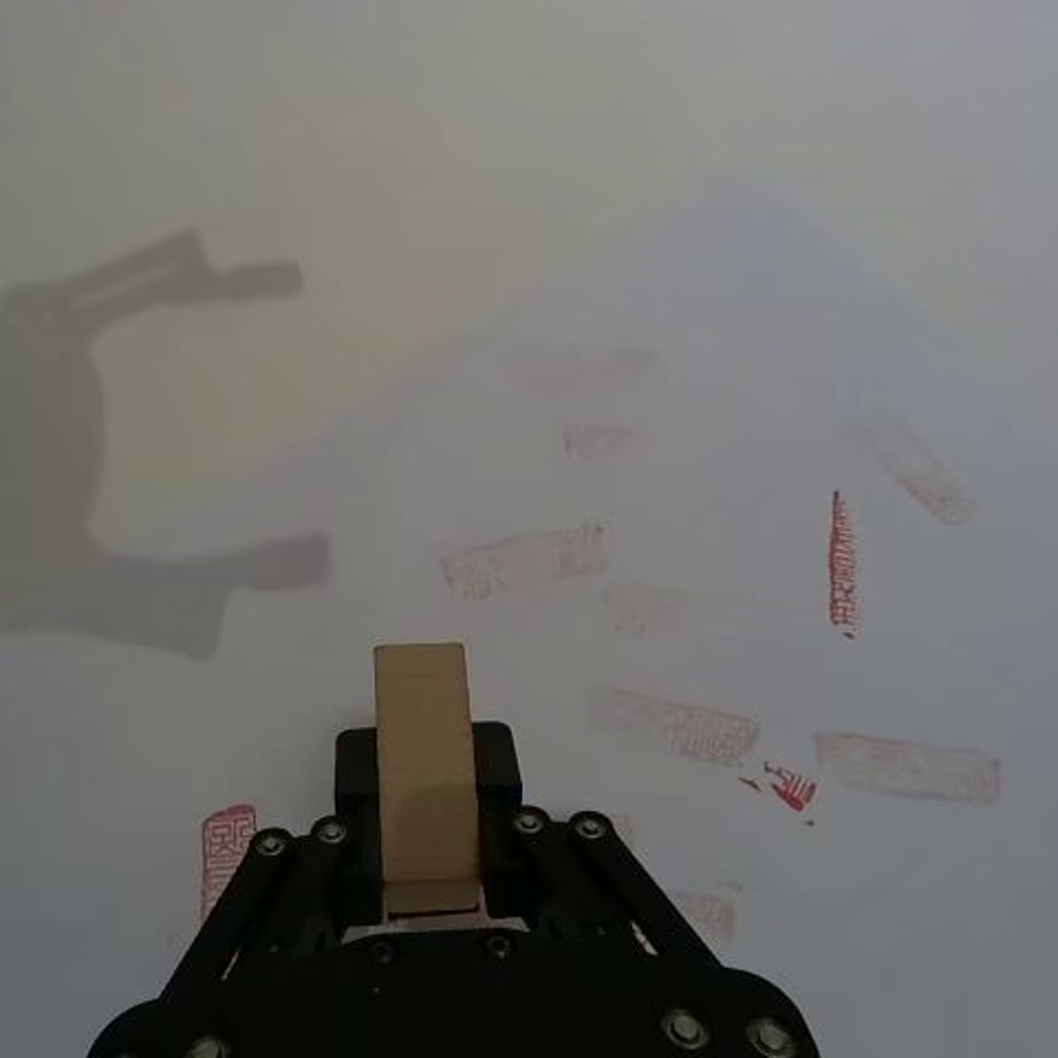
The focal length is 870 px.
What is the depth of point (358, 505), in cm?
22.7
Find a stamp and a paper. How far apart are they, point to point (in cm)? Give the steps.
Stamp: pixel (860, 761), depth ≈ 19.7 cm
Paper: pixel (763, 574), depth ≈ 21.2 cm
Offset in the image plane ≈ 4.5 cm
Depth offset = 21.2 - 19.7 = 1.5 cm
Straight-line distance = √(offset in the image plane² + depth offset²) = √(4.5² + 1.5²) = 4.7 cm
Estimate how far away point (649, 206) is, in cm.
24.9
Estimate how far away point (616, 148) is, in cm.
25.6
